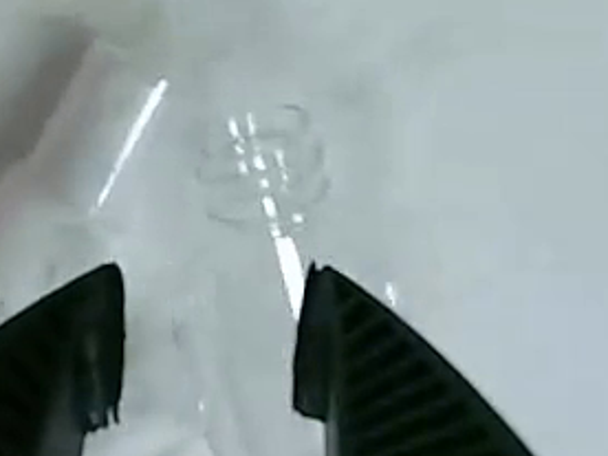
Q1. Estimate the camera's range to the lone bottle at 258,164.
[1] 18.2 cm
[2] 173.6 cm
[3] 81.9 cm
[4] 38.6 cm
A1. [1]

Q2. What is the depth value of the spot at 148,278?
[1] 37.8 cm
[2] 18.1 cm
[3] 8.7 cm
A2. [2]

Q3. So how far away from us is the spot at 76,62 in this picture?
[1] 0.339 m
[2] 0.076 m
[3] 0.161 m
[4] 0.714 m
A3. [3]

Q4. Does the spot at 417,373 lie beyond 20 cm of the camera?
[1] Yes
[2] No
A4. [2]

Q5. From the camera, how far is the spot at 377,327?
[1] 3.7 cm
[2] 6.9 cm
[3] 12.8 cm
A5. [3]

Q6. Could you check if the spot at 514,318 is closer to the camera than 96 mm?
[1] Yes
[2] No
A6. [2]

